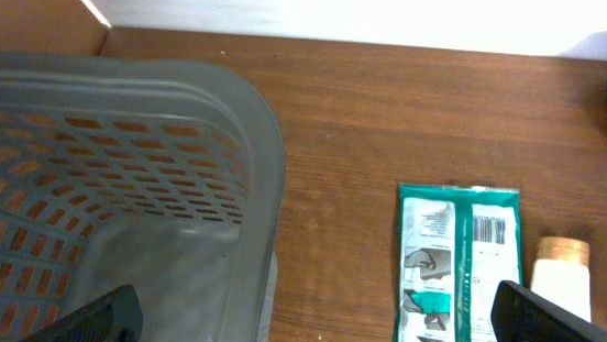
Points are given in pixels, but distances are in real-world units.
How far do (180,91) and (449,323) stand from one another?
35.3 cm

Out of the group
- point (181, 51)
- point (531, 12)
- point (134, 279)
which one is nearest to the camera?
point (134, 279)

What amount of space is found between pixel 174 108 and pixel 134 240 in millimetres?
282

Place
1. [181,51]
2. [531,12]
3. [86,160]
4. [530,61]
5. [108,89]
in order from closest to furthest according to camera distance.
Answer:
[108,89]
[86,160]
[531,12]
[530,61]
[181,51]

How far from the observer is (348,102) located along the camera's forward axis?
519 mm

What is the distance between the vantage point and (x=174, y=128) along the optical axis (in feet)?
0.84

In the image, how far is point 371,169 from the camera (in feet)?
1.56

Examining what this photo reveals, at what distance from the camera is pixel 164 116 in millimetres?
222

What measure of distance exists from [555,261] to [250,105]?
0.38 m

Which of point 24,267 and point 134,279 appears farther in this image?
point 134,279

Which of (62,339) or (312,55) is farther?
(312,55)

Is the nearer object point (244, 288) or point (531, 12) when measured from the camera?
point (244, 288)

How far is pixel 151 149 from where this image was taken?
0.27 m

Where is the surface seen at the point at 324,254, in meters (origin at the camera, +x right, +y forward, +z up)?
(0.027, 0.436, -0.103)

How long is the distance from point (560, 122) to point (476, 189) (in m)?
0.17

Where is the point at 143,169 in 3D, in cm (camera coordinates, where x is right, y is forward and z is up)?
(-14.2, 32.2, 0.1)

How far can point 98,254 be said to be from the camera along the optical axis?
429 millimetres

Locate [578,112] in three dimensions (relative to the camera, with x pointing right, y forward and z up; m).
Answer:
(0.383, 0.476, 0.081)

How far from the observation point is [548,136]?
46.7 cm

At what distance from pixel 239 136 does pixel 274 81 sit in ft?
1.24

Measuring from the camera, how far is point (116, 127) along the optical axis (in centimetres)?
25.1

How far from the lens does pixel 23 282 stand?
1.166ft

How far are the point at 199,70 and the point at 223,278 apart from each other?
27.7 cm
